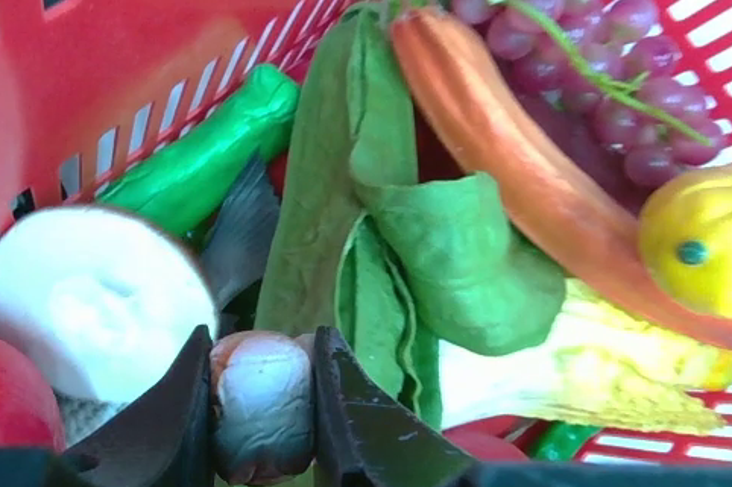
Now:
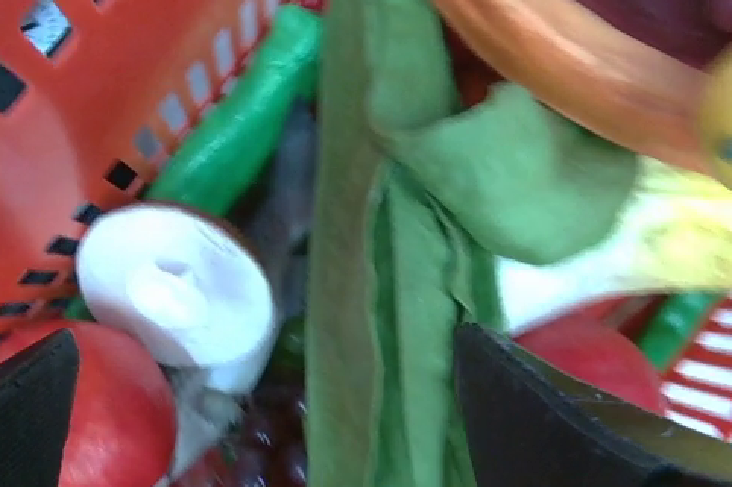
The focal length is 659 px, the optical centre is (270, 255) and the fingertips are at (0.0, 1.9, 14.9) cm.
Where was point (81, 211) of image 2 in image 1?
[17, 201]
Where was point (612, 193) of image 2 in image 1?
[550, 300]
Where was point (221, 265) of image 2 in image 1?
[172, 293]
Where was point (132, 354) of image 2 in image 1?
[37, 374]
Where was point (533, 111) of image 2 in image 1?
[498, 200]
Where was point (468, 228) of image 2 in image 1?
[425, 300]
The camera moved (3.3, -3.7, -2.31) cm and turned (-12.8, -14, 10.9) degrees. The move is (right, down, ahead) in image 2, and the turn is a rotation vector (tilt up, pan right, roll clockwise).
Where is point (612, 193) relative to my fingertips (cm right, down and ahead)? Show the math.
Same point in image 1: (550, 300)
Lens distortion: small
With the camera's turn undone = (550, 300) rotated by (12.8, 14, -10.9) degrees = (764, 66)
Parallax in x = 764 - 612 = 152 px
Pixels from centre = 764 - 270 = 494 px
Depth = (focal length * move right - pixels from centre * move ahead) / parallax = (659 * 3.3 - 494 * (-2.31)) / 152 = (2174.7 - (-1141.14)) / 152 = 3315.84 / 152 = 21.8 cm
Right of the camera = (x - centre x) * depth / focal length = (612 - 270) * 21.8 / 659 = 11.3 cm
Down from the camera = (y - centre y) * depth / focal length = (193 - 255) * 21.8 / 659 = -2.1 cm
From the fingertips = (right, down, depth) - fingertips = (11.3, -2.1, 21.8) - (0.0, 1.9, 14.9) = (11.3, -4.0, 6.9) cm
Between the fingers? no
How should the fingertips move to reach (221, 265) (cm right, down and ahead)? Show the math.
Same point in image 1: (172, 293)
Lens distortion: small
With the camera's turn undone = (172, 293) rotated by (12.8, 14, -10.9) degrees = (328, 148)
Parallax in y = 148 - 265 = -117 px
Pixels from centre = 148 - 255 = -107 px
Depth = (focal length * move down - pixels from centre * move ahead) / parallax = (659 * (-3.7) - (-107) * (-2.31)) / (-117) = (-2438.3 - 247.17) / (-117) = -2685.47 / (-117) = 23.0 cm
Right of the camera = (x - centre x) * depth / focal length = (221 - 270) * 23.0 / 659 = -1.7 cm
Down from the camera = (y - centre y) * depth / focal length = (265 - 255) * 23.0 / 659 = 0.3 cm
From the fingertips = (right, down, depth) - fingertips = (-1.7, 0.3, 23.0) - (0.0, 1.9, 14.9) = (-1.7, -1.6, 8.1) cm
Between the fingers? no
